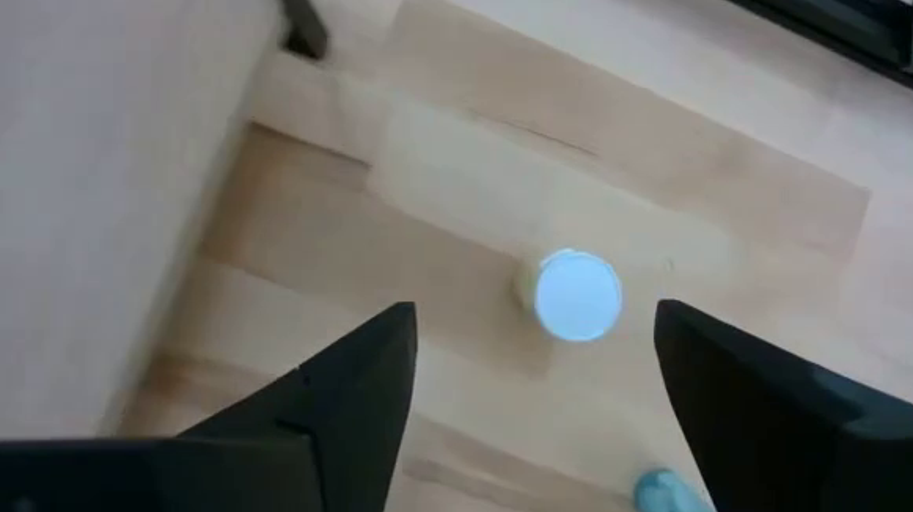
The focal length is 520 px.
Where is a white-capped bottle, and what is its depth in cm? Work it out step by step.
Pixel: (577, 296)
Opposite edges: (568, 248), (568, 340)
Apparent span = 340 − 248 = 92 px
Real span ≈ 2.7 cm
Distance = focal length × real span / apparent span = 520 × 2.7 / 92 = 15.3 cm
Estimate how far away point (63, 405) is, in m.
0.151
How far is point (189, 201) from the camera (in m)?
0.157
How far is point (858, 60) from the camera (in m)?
0.232
